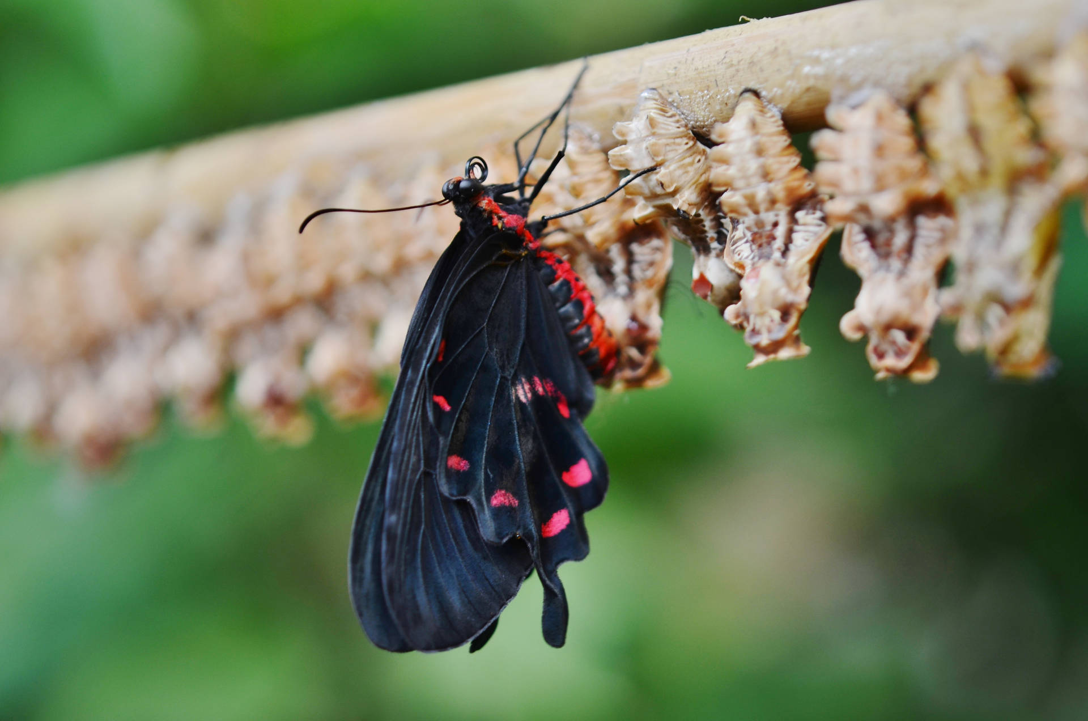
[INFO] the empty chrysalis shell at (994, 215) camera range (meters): 0.077
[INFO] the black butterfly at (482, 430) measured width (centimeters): 2.1
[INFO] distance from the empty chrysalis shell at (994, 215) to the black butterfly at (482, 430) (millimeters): 49
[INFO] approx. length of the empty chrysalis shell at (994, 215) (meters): 0.025
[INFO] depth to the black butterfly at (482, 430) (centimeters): 9.9
